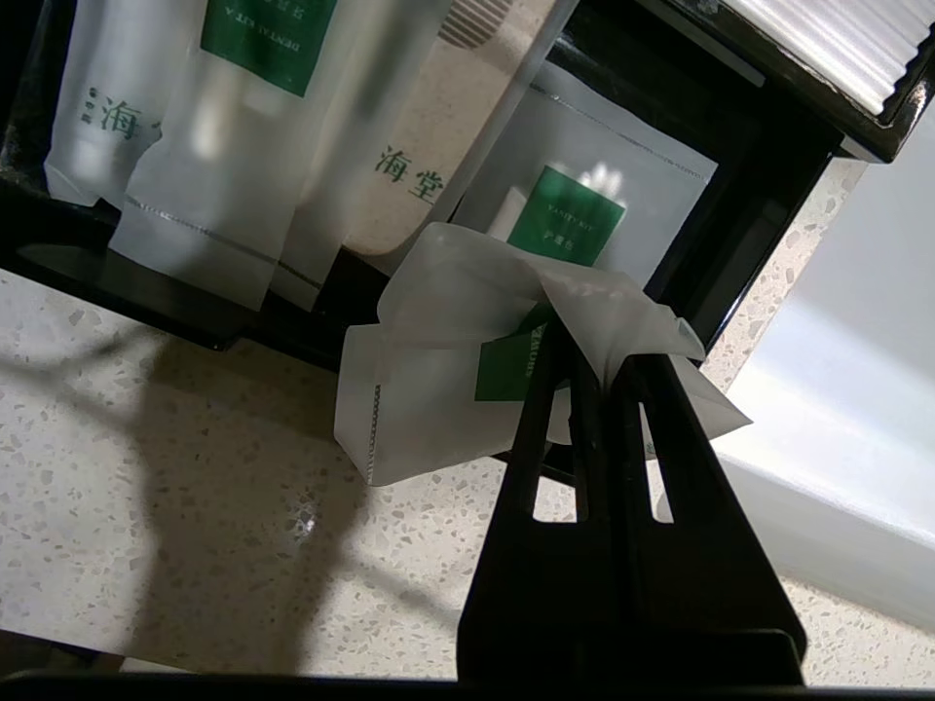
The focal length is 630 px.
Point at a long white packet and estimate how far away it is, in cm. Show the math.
Position in the image: (130, 37)
Endpoints: (62, 84), (165, 107)
Span in pixels = √((165 − 62)² + (107 − 84)²) = 106 px
Real span ≈ 2.6 cm
Distance = focal length × real span ÷ span in pixels = 630 × 2.6 ÷ 106 = 15.5 cm
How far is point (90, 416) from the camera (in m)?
0.21
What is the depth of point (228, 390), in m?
0.22
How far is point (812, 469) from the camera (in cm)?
44.6
